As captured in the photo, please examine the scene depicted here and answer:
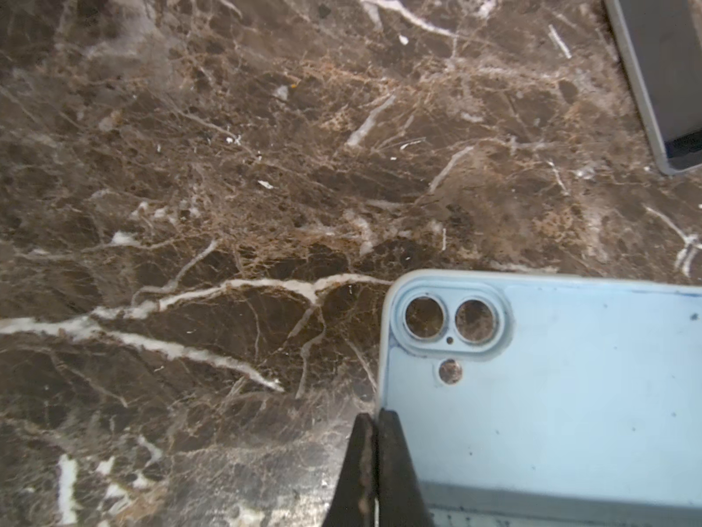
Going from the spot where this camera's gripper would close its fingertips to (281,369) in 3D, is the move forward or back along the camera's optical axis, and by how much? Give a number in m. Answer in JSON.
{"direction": "forward", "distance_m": 0.057}

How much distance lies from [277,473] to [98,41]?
0.22 m

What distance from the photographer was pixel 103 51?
157 mm

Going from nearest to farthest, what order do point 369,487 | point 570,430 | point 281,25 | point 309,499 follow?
1. point 369,487
2. point 570,430
3. point 309,499
4. point 281,25

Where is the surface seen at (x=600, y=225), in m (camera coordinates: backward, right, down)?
(-0.186, 0.169, -0.024)

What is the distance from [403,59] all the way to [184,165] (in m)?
0.14

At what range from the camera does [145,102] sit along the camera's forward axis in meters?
0.16

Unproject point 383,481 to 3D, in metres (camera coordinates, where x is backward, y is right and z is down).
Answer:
(-0.066, 0.008, 0.046)

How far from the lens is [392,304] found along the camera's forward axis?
101 millimetres

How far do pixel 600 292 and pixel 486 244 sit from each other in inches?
2.87

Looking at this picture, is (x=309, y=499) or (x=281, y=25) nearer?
(x=309, y=499)

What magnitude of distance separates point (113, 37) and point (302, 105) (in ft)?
0.31

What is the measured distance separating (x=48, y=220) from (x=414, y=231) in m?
0.17

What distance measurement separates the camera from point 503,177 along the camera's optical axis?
18.0cm

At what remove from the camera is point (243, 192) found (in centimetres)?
15.8

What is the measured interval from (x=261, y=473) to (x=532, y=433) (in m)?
0.12

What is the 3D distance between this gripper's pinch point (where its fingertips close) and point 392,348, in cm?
2.6

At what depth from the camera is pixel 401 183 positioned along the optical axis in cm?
17.0

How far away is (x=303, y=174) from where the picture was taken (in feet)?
0.54

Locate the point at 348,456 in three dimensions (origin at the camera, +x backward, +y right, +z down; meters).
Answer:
(-0.075, 0.000, 0.046)

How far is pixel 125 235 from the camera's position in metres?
0.15

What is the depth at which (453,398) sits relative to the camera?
0.10 meters

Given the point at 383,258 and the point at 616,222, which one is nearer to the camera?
the point at 383,258

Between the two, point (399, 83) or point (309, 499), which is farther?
point (399, 83)

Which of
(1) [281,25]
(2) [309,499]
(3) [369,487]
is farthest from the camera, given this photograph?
(1) [281,25]

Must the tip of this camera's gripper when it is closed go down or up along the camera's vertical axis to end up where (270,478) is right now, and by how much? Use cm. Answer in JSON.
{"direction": "down", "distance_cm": 4.5}

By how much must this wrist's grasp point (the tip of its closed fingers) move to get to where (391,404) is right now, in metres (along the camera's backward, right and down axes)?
(-0.004, 0.007, -0.007)
